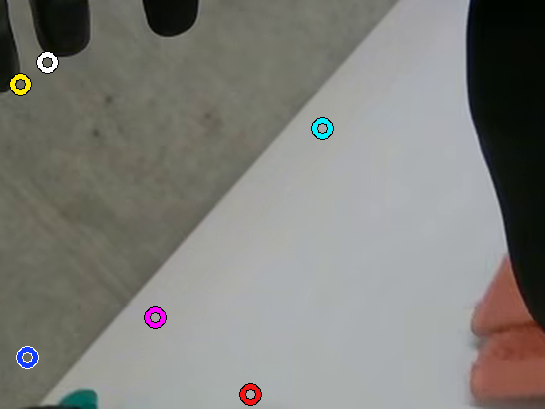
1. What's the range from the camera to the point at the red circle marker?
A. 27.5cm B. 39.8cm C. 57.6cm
B
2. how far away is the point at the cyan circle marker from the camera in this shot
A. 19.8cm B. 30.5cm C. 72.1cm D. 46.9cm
C
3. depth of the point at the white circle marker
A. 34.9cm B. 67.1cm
B
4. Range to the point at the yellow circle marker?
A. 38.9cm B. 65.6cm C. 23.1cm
B
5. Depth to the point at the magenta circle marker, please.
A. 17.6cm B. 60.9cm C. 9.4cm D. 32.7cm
B
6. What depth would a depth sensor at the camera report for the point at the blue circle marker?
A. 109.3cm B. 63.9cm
B
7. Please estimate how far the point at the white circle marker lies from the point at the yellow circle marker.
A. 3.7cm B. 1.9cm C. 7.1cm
A
